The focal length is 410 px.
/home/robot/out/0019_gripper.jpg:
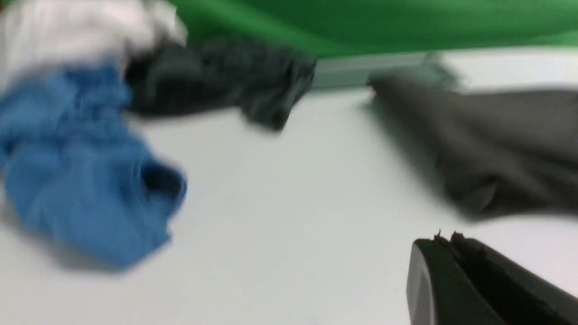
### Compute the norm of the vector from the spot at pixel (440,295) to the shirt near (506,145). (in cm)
32.3 cm

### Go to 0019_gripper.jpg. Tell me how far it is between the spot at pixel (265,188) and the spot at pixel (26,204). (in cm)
20.3 cm

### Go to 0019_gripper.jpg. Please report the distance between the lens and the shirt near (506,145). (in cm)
36.6 cm

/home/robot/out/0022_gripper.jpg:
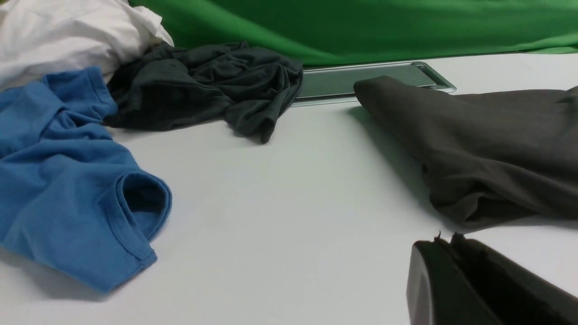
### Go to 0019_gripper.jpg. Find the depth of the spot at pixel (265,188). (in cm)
38.9 cm

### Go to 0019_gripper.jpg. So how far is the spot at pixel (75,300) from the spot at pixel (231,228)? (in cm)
12.4 cm

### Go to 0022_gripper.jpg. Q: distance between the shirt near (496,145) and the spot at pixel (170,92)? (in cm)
35.5 cm

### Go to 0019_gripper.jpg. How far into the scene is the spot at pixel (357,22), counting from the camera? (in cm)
63.9 cm

